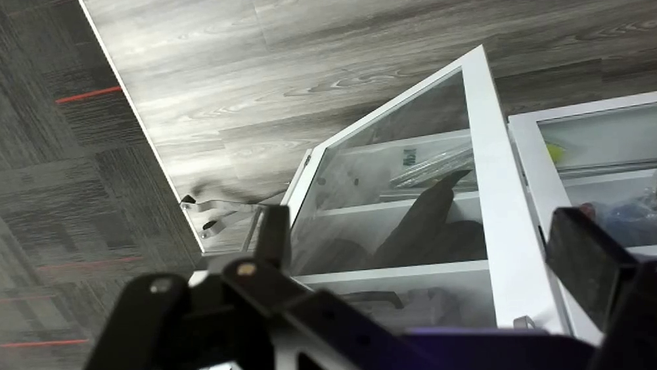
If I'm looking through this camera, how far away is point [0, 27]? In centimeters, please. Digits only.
163.7
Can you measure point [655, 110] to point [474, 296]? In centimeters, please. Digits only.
72.5
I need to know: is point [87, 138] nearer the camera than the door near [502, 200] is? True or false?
false
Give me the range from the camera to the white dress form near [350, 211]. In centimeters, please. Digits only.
not found
